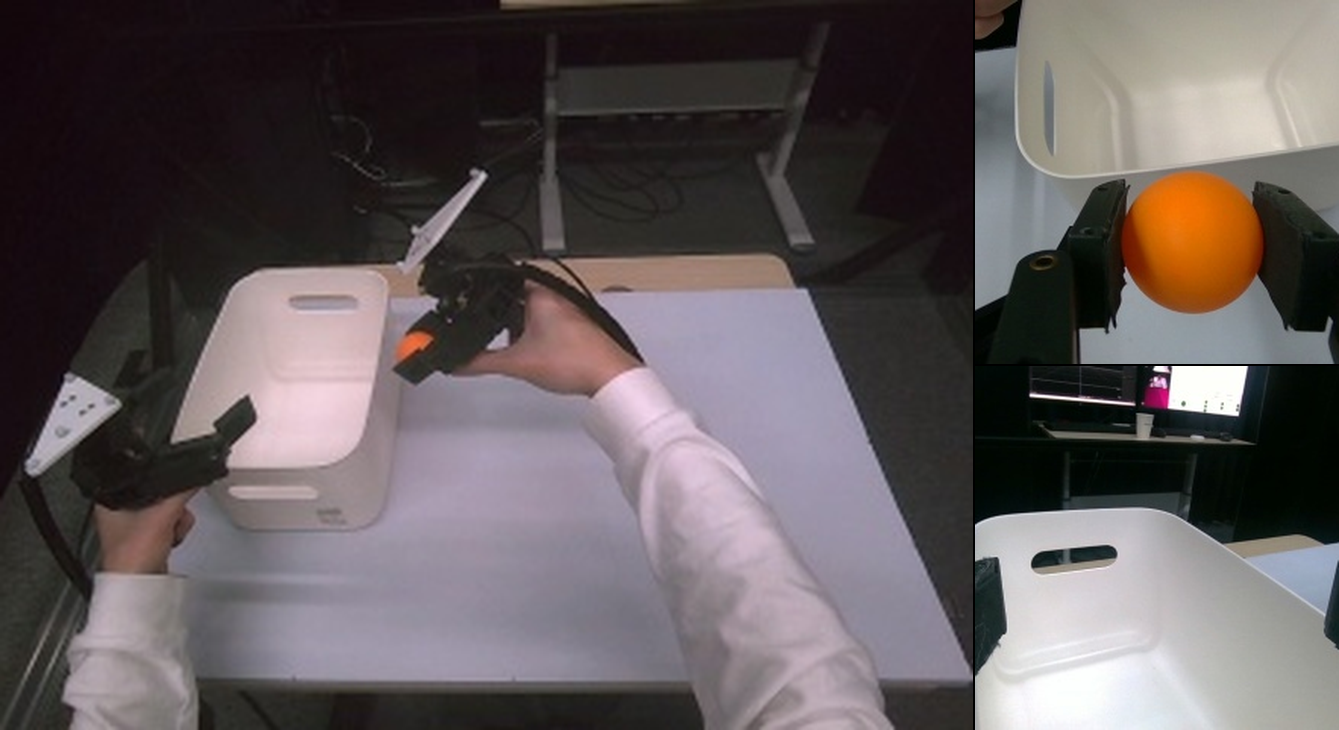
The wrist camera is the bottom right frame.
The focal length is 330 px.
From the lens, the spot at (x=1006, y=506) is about 1.4 m away.
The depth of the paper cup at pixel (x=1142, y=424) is 1.6 m.
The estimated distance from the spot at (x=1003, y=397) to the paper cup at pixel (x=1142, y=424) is 0.6 m.
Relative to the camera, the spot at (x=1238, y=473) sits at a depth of 2.3 m.
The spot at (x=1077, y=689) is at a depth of 0.3 m.
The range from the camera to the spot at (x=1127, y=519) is 0.3 m.
